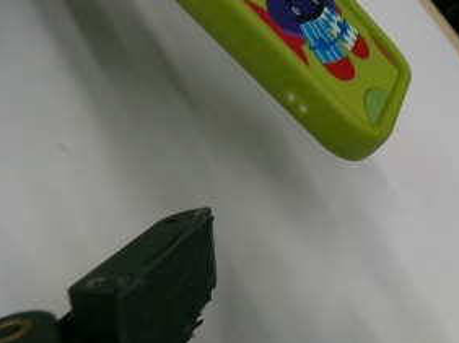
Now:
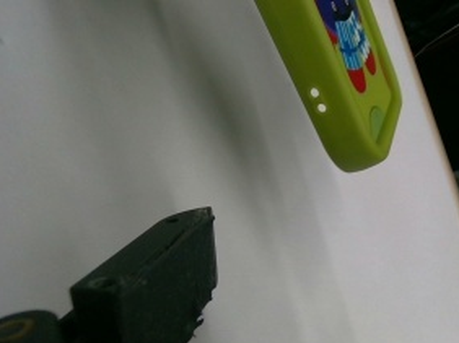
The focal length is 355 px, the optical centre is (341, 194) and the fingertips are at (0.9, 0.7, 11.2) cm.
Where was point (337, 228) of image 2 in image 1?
[394, 218]
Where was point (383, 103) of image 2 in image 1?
[385, 82]
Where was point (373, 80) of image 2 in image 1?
[366, 64]
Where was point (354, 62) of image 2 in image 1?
[333, 54]
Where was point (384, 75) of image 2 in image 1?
[384, 54]
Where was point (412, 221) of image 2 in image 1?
out of view
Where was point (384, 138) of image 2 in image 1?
[386, 117]
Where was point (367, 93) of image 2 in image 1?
[356, 78]
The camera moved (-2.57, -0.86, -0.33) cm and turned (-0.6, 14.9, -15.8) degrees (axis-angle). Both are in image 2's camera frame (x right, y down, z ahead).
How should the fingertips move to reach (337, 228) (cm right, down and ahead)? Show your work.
Same point in image 1: (394, 218)
Lens distortion: small
With the camera's turn undone = (394, 218) rotated by (0.6, -14.9, 15.8) degrees = (294, 215)
Disparity in x = 294 - 337 = -43 px
Pixels from centre = 294 - 341 = -47 px
Depth = (focal length × move right - pixels from centre × move ahead) / disparity = (355 × (-2.57) - (-47) × (-0.33)) / (-43) = (-912.35 - 15.51) / (-43) = -927.86 / (-43) = 21.6 cm
Right of the camera = (x - centre x) × depth / focal length = (337 - 341) × 21.6 / 355 = -0.2 cm
Down from the camera = (y - centre y) × depth / focal length = (228 - 194) × 21.6 / 355 = 2.1 cm
From the fingertips = (right, down, depth) - fingertips = (-0.2, 2.1, 21.6) - (0.9, 0.7, 11.2) = (-1.1, 1.4, 10.4) cm
Between the fingers? no
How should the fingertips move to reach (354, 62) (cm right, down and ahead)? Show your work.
Same point in image 1: (333, 54)
Lens distortion: small
With the camera's turn undone = (333, 54) rotated by (0.6, -14.9, 15.8) degrees = (280, 36)
Disparity in x = 280 - 354 = -74 px
Pixels from centre = 280 - 341 = -61 px
Depth = (focal length × move right - pixels from centre × move ahead) / disparity = (355 × (-2.57) - (-61) × (-0.33)) / (-74) = (-912.35 - 20.13) / (-74) = -932.48 / (-74) = 12.6 cm
Right of the camera = (x - centre x) × depth / focal length = (354 - 341) × 12.6 / 355 = 0.5 cm
Down from the camera = (y - centre y) × depth / focal length = (62 - 194) × 12.6 / 355 = -4.7 cm
From the fingertips = (right, down, depth) - fingertips = (0.5, -4.7, 12.6) - (0.9, 0.7, 11.2) = (-0.4, -5.4, 1.4) cm
Between the fingers? no
